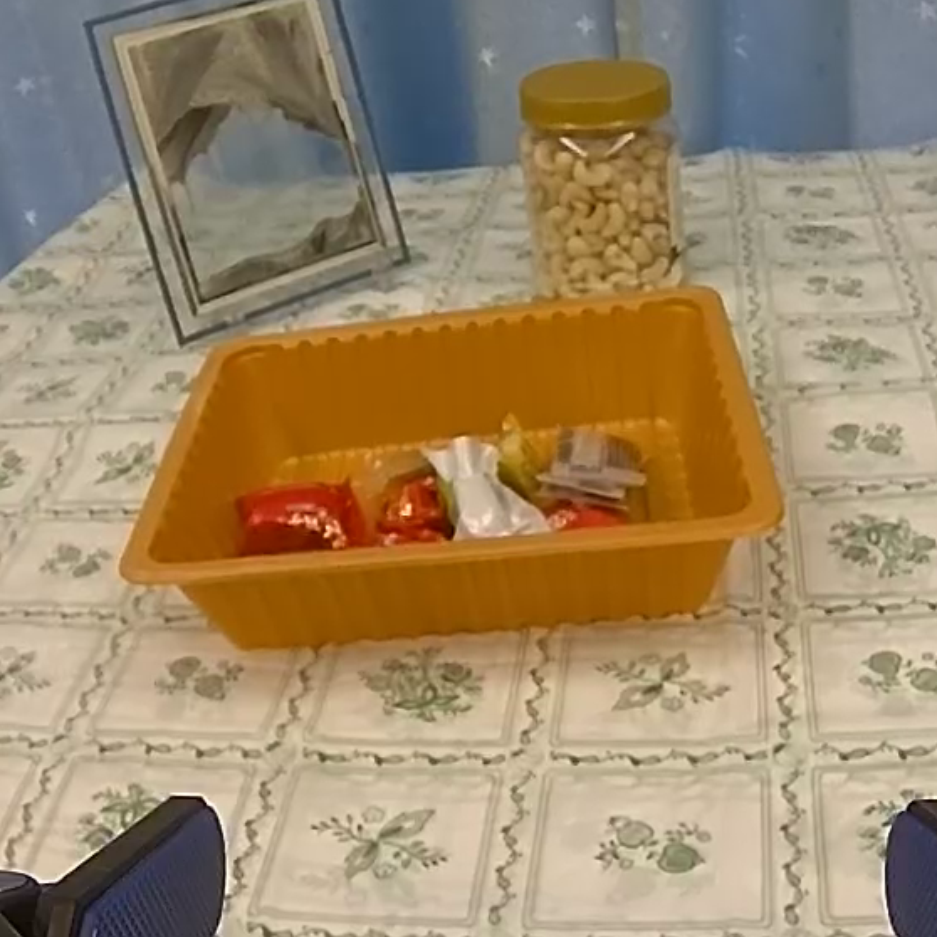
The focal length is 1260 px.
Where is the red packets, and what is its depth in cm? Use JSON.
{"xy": [289, 518], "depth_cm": 57.2}
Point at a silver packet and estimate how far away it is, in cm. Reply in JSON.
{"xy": [476, 491], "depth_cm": 58.3}
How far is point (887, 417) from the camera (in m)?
0.640
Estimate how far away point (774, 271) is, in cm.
79.3
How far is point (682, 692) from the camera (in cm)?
49.6
